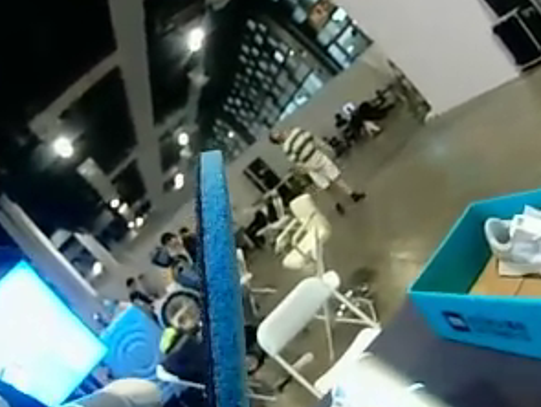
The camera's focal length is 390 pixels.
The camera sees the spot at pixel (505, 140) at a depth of 334.3 cm.
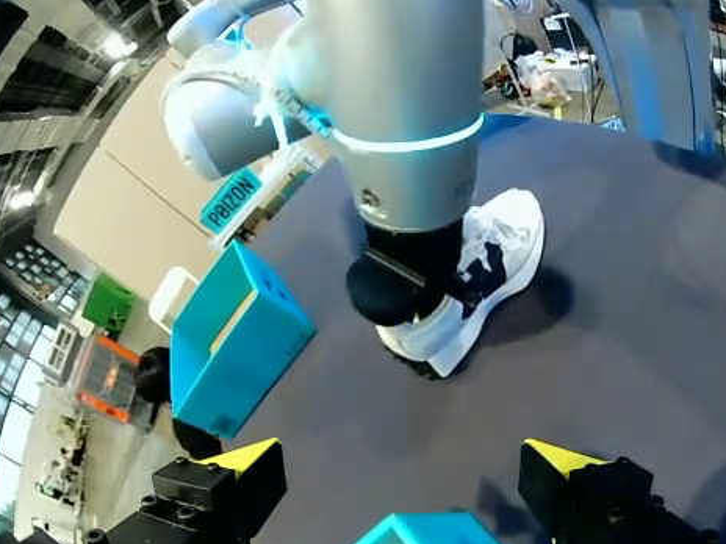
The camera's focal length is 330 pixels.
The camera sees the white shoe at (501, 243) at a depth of 37.8 cm.
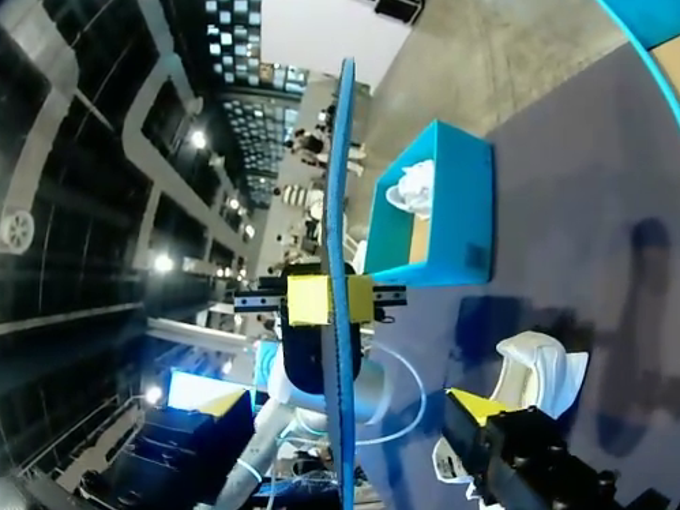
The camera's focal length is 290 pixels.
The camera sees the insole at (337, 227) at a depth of 12.3 cm.
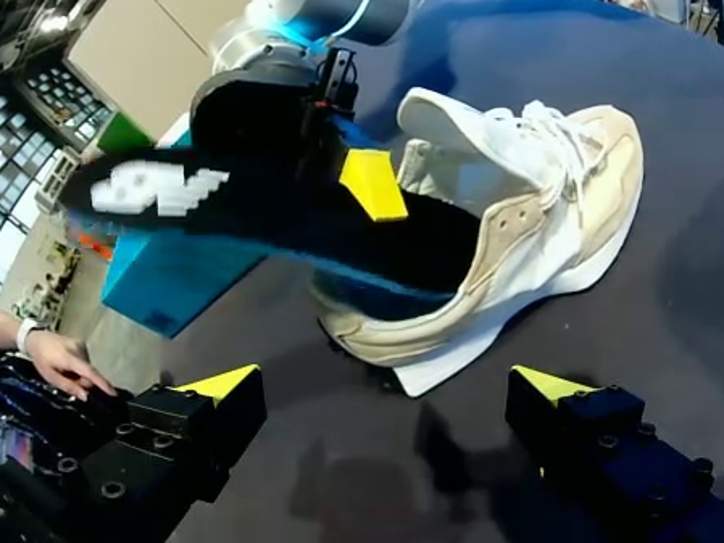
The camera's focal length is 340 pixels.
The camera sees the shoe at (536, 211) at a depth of 16.2 cm.
